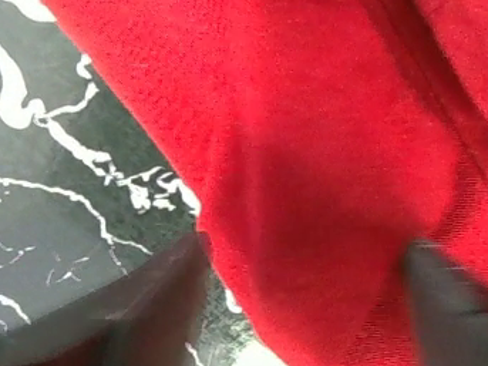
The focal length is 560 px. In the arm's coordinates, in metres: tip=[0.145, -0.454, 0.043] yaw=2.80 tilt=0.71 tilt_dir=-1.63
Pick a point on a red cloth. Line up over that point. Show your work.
Red cloth: at (485, 44)
Spot straight below the gripper: (305, 253)
Gap right in the picture ≈ 0.043 m
Gap up in the picture ≈ 0.053 m
Picture right, in the arm's axes = (cos(yaw), sin(yaw)) = (cos(2.80), sin(2.80)) = (-0.942, 0.335)
Picture up, in the arm's axes = (-sin(yaw), cos(yaw)) = (-0.335, -0.942)
Move = gap right · picture right + gap up · picture up = 0.043 · (-0.942, 0.335) + 0.053 · (-0.335, -0.942) = (-0.058, -0.036) m
Goal = tip + move = (0.145, -0.454) + (-0.058, -0.036) = (0.087, -0.490) m
Distance to move = √((-0.058)² + (-0.036)²) = 0.068 m
Lined up before the move (within 0.02 m)? 0.068 ≥ 0.02, so no
